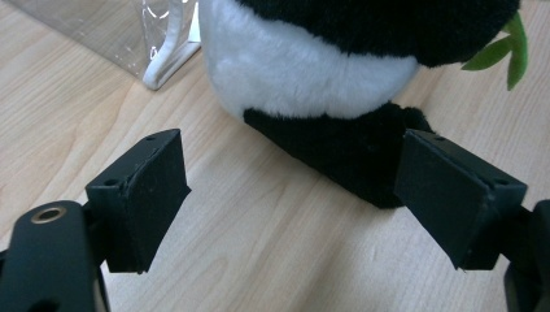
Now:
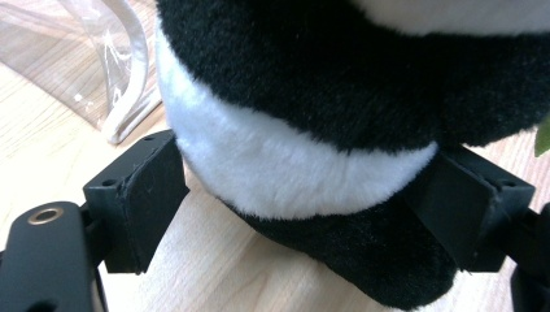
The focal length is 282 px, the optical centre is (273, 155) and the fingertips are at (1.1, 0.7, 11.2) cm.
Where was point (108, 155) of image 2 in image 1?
[147, 101]
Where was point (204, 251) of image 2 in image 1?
[232, 168]
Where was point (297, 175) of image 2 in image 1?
[313, 71]
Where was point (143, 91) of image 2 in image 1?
[177, 45]
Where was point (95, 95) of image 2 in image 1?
[134, 52]
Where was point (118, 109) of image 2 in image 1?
[155, 62]
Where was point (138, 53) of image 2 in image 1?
[174, 10]
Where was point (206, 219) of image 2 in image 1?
[235, 142]
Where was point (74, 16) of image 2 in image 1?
out of view
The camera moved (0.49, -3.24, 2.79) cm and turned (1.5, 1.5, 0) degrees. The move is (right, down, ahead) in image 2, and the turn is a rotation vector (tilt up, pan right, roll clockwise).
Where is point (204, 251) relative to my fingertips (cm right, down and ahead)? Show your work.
Same point in image 1: (232, 168)
Lens distortion: small
Corrected for the turn = (232, 168) rotated by (-1.5, -1.5, 0) degrees = (224, 175)
Shift in y = 175 - 251 = -76 px
Pixels from centre = 175 - 155 = 20 px
Depth = (focal length * move down - pixels from centre * move ahead) / shift = (282 * (-3.24) - 20 * 2.79) / (-76) = (-913.68 - 55.8) / (-76) = -969.48 / (-76) = 12.8 cm
Right of the camera = (x - centre x) * depth / focal length = (204 - 273) * 12.8 / 282 = -3.1 cm
Down from the camera = (y - centre y) * depth / focal length = (251 - 155) * 12.8 / 282 = 4.4 cm
Offset = (right, down, depth) - fingertips = (-3.1, 4.4, 12.8) - (1.1, 0.7, 11.2) = (-4.2, 3.7, 1.6) cm
Between the fingers? no
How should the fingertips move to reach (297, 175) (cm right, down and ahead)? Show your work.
Same point in image 1: (313, 71)
Lens distortion: small
Corrected for the turn = (313, 71) rotated by (-1.5, -1.5, 0) degrees = (305, 79)
Shift in y = 79 - 175 = -96 px
Pixels from centre = 79 - 155 = -76 px
Depth = (focal length * move down - pixels from centre * move ahead) / shift = (282 * (-3.24) - (-76) * 2.79) / (-96) = (-913.68 - (-212.04)) / (-96) = -701.64 / (-96) = 7.3 cm
Right of the camera = (x - centre x) * depth / focal length = (297 - 273) * 7.3 / 282 = 0.6 cm
Down from the camera = (y - centre y) * depth / focal length = (175 - 155) * 7.3 / 282 = 0.5 cm
Offset = (right, down, depth) - fingertips = (0.6, 0.5, 7.3) - (1.1, 0.7, 11.2) = (-0.5, -0.2, -3.9) cm
Between the fingers? maybe
